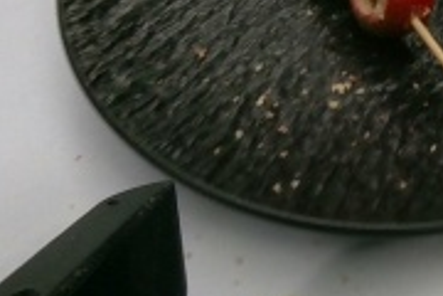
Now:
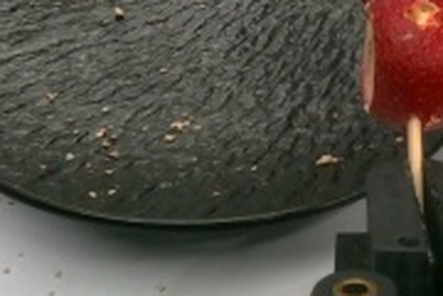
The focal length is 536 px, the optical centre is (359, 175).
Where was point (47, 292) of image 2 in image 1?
[233, 281]
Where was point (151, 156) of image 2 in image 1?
[320, 132]
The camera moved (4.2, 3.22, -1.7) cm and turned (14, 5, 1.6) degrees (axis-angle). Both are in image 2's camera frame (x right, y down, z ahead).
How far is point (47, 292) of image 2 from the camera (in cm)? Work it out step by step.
Match in image 1: (233, 281)
Lens distortion: small
With the camera's turn undone = (233, 281) rotated by (-14, -5, -1.6) degrees = (174, 437)
Parallax in y = 437 - 292 = 145 px
Pixels from centre = 437 - 175 = 262 px
Depth = (focal length * move down - pixels from centre * move ahead) / parallax = (536 * 3.22 - 262 * (-1.7)) / 145 = (1725.92 - (-445.4)) / 145 = 2171.32 / 145 = 15.0 cm
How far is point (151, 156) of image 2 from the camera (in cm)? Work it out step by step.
Match in image 1: (320, 132)
Lens distortion: small
With the camera's turn undone = (320, 132) rotated by (-14, -5, -1.6) degrees = (272, 266)
Parallax in x = 272 - 151 = 121 px
Pixels from centre = 272 - 359 = -87 px
Depth = (focal length * move right - pixels from centre * move ahead) / parallax = (536 * 4.2 - (-87) * (-1.7)) / 121 = (2251.2 - 147.9) / 121 = 2103.3 / 121 = 17.4 cm
